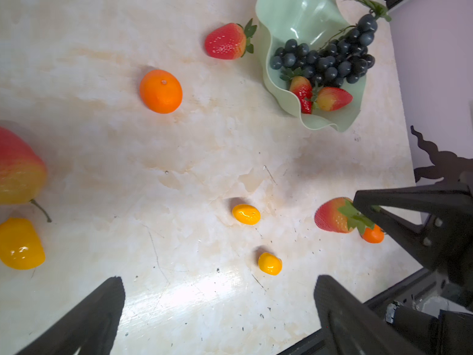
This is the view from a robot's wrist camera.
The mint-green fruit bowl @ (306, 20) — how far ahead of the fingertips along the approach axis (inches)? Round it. Approximately 14 inches.
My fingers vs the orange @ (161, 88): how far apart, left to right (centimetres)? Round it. 5 centimetres to the left.
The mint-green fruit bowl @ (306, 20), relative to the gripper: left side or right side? Right.
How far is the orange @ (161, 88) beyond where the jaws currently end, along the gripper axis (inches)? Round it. Approximately 6 inches.
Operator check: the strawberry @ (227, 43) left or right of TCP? Right.
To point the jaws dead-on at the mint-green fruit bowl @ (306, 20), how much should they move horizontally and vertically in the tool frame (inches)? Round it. 6 inches to the right, 6 inches up.
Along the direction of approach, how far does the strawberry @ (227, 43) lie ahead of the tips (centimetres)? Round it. Approximately 24 centimetres.
